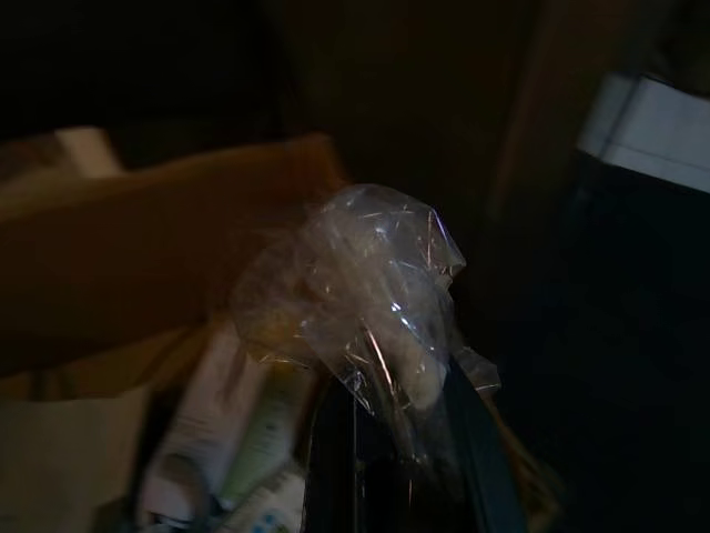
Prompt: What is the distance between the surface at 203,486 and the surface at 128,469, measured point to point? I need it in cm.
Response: About 6.8 cm.

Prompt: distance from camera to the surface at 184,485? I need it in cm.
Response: About 30.4 cm.

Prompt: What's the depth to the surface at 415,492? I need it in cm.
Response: About 7.2 cm.

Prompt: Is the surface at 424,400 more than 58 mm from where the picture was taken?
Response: Yes.

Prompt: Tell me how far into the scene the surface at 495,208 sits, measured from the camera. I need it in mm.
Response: About 436 mm.

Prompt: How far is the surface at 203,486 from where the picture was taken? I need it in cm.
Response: About 30.5 cm.

